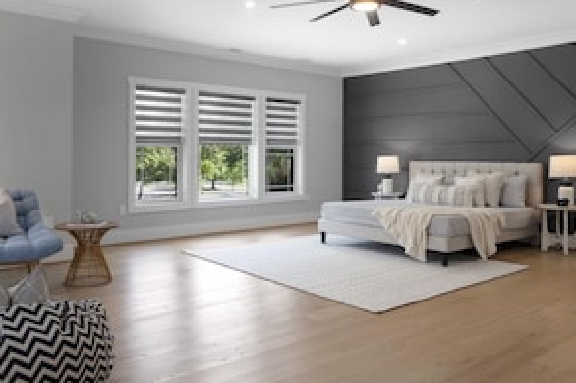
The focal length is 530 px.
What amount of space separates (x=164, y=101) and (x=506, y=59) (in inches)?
185

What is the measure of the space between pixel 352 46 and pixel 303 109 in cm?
178

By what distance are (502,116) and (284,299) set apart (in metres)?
4.57

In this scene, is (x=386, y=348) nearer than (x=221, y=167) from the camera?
Yes

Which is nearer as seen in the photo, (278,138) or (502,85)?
(502,85)

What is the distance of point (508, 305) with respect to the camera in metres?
4.08

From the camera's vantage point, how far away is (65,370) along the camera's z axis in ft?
7.20

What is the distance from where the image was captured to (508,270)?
210 inches

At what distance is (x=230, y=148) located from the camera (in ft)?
26.7

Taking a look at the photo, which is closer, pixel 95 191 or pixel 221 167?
pixel 95 191

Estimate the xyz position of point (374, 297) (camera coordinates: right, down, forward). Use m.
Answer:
(0.68, 0.83, 4.26)

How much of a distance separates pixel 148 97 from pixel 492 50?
15.6 ft

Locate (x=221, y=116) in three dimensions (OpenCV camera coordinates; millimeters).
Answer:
(-1013, -1139, 7848)

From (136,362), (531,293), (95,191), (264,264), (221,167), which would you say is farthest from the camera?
(221,167)

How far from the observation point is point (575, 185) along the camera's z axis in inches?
259

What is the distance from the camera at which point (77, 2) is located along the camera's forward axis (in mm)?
5320

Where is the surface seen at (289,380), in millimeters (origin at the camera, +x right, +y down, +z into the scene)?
(6, 946, 2739)

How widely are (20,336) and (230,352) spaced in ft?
4.22

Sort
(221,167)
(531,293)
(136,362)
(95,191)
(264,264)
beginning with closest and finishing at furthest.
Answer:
(136,362)
(531,293)
(264,264)
(95,191)
(221,167)

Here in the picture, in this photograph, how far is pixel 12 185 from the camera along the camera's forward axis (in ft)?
17.5

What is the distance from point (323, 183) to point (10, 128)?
5.29 metres

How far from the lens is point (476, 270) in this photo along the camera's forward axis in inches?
210

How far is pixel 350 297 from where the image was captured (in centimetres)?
427
